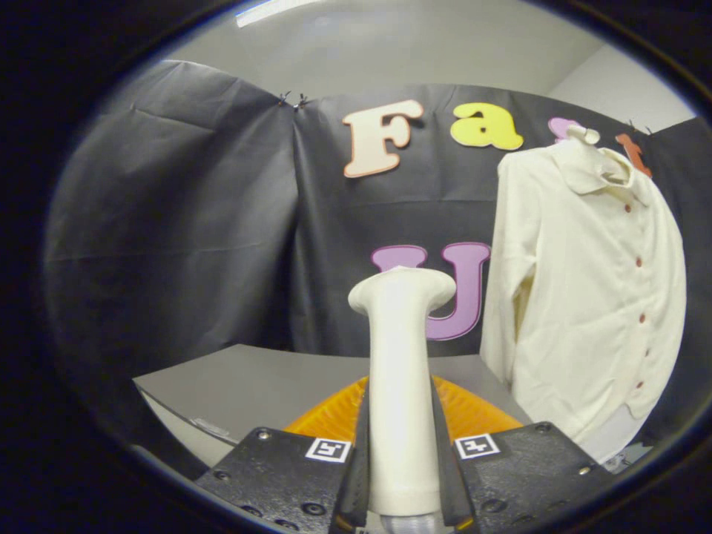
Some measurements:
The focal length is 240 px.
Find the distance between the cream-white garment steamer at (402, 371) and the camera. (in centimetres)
Approximately 11 cm.
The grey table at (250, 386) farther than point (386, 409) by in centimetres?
Approximately 18 cm.
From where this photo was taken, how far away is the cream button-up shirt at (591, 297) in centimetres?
Approximately 19 cm.
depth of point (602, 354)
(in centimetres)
Approximately 17 cm.
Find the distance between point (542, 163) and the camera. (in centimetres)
Approximately 25 cm.
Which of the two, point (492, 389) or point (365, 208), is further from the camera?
Point (365, 208).
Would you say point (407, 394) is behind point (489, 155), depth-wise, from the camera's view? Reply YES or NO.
NO.
